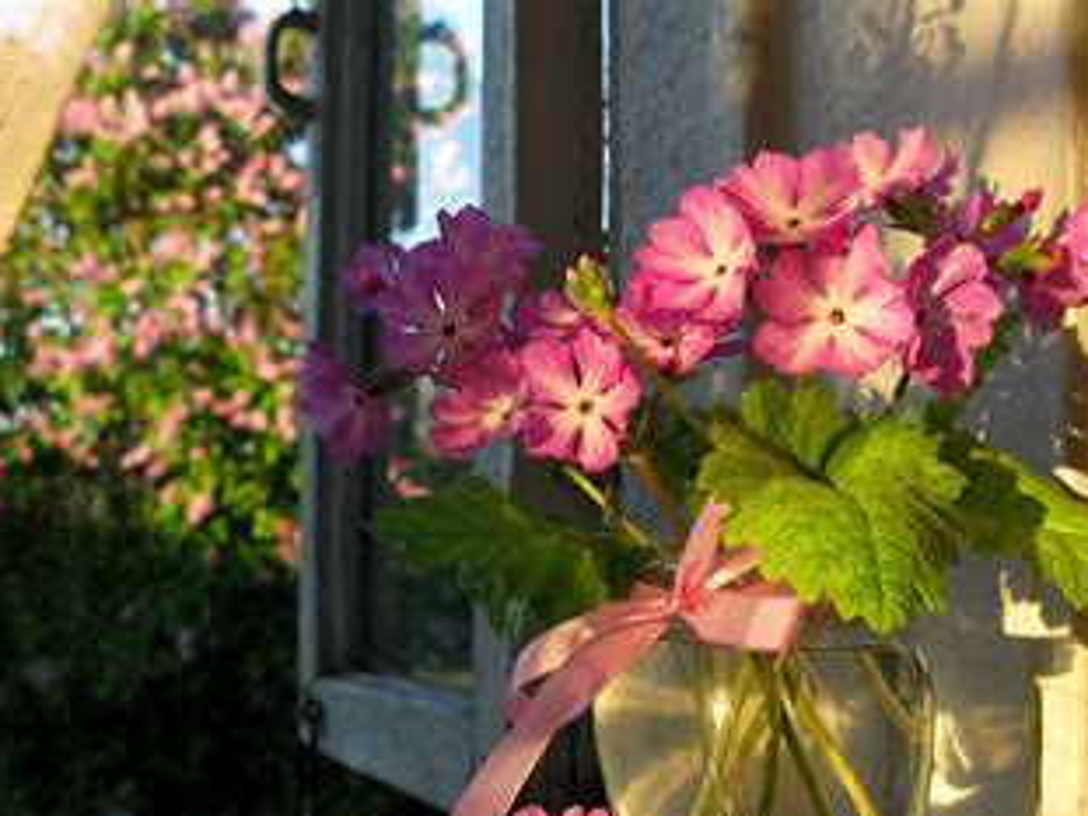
Operator: Give an estimate of the distance between the glass vase at [771, 779] and the ribbon tail at [505, 782]. Reply in plain English.
Robot: approx 5.1 centimeters
